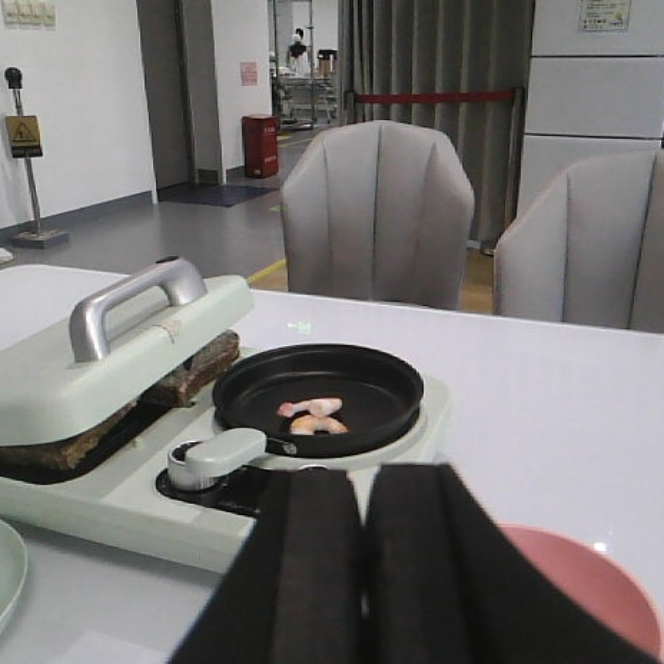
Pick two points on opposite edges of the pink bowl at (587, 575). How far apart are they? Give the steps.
Real size ~ 9.4 cm
Edge pixels: (521, 525), (663, 635)
Size in pixels = sqrt((663 - 521)**2 + (635 - 525)**2) = 180 px
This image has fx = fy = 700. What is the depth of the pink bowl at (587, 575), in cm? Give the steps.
Distance from the camera = focal length * real size / size in pixels = 700 * 9.4 / 180 = 36.6 cm
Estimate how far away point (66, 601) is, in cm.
44.2
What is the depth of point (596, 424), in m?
0.655
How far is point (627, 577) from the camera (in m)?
0.372
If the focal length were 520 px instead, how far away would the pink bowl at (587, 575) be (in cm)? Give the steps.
Distance from the camera = focal length * real size / size in pixels = 520 * 9.4 / 180 = 27.2 cm
